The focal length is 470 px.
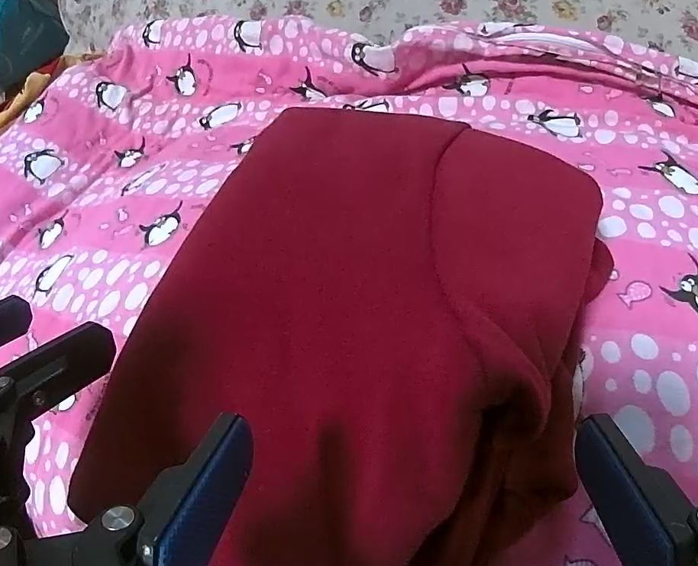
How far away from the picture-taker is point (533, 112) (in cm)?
40.0

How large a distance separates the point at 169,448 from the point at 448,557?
4.61 inches

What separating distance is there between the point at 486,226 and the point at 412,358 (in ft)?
0.218

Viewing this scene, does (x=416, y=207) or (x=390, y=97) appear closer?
(x=416, y=207)

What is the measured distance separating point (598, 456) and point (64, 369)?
6.07 inches

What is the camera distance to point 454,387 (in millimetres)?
144

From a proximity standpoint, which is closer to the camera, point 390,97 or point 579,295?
point 579,295

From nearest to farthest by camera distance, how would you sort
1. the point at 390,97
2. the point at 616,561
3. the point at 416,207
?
1. the point at 616,561
2. the point at 416,207
3. the point at 390,97

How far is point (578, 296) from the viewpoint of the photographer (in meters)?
0.165

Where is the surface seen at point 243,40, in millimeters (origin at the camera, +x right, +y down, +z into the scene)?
(-140, -304, 530)

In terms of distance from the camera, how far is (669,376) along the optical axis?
17.5cm

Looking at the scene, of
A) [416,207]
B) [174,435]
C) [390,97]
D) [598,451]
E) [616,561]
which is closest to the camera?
[598,451]

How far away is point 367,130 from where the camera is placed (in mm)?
253

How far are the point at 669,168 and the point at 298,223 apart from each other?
11.32 inches

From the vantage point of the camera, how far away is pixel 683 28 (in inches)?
13.40

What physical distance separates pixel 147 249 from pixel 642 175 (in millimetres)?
381

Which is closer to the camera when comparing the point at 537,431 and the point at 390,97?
the point at 537,431

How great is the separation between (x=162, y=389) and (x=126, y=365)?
2.5 centimetres

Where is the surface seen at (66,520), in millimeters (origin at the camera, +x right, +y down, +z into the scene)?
(-171, 136, 216)

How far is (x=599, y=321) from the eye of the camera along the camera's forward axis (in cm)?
20.8

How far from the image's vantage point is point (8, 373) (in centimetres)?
11.4

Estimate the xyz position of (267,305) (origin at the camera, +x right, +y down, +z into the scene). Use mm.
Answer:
(-34, 9, 197)

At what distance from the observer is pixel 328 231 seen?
21.0cm
